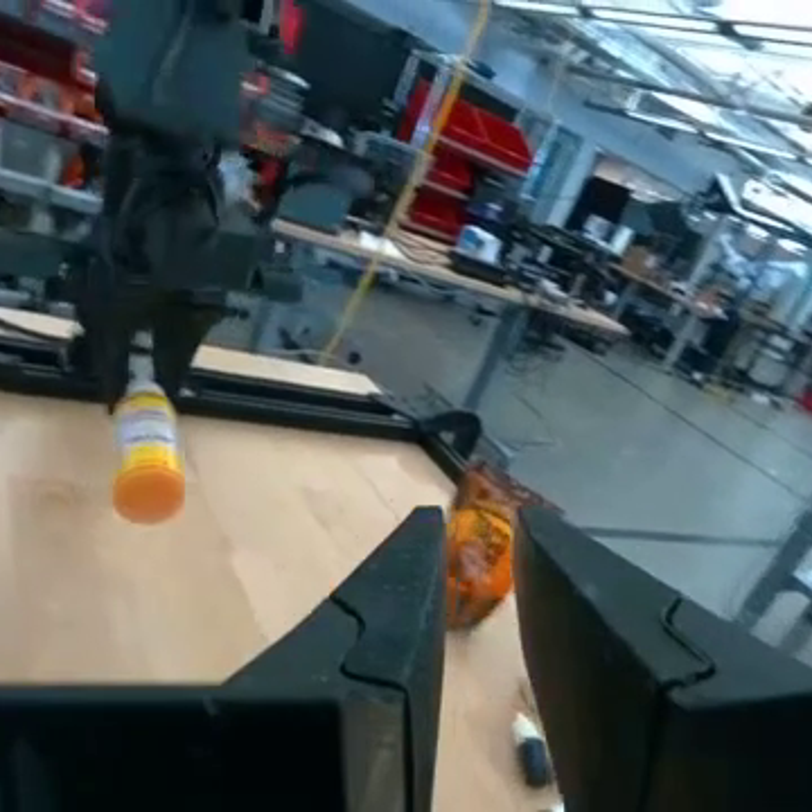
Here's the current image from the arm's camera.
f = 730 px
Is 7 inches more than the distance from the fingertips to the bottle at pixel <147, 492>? Nope.
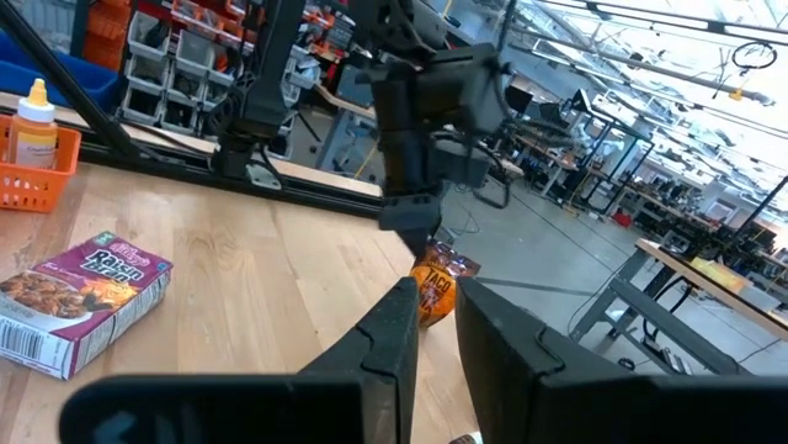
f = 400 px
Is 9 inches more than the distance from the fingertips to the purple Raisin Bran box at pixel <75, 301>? Nope.
